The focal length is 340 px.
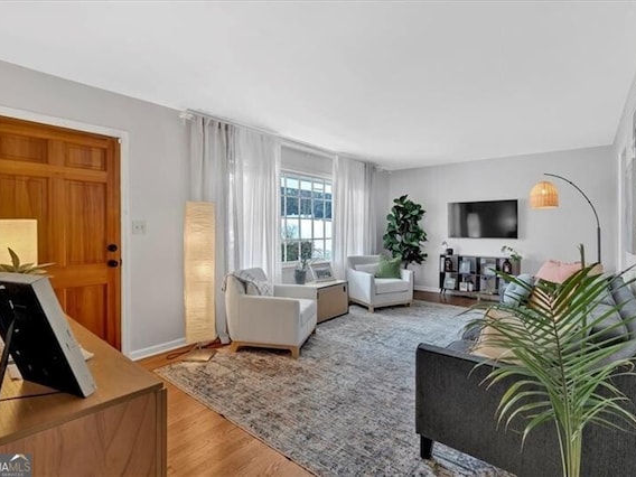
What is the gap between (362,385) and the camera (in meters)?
2.68

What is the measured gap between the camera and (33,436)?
824mm

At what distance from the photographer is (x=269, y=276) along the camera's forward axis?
4461 millimetres

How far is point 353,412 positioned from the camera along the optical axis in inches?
90.2

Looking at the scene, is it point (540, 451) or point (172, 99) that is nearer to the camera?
point (540, 451)

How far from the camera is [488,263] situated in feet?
19.4

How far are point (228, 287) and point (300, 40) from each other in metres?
2.28

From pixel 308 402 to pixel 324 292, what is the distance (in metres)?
2.15

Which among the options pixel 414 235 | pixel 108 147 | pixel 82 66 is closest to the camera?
pixel 82 66

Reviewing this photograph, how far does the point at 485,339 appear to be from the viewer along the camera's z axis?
1.20 meters

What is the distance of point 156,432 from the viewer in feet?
3.35

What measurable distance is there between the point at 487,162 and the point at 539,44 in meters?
4.01

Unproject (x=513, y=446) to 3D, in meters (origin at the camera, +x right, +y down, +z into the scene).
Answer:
(0.87, 0.92, 1.52)

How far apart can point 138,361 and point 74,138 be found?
2.06 metres

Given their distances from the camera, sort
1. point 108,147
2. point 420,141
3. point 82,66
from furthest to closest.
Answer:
point 420,141
point 108,147
point 82,66

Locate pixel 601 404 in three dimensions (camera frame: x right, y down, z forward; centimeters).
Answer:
(88, 52, 106)

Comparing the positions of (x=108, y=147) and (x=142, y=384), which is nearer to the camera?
(x=142, y=384)

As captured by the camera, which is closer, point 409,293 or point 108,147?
point 108,147

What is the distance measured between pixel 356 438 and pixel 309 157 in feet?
13.8

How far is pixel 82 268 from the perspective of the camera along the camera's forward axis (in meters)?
3.00

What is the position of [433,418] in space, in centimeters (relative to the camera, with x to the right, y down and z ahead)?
(58, 91, 173)

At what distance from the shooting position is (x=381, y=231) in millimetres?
7046

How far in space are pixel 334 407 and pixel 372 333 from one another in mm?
1746
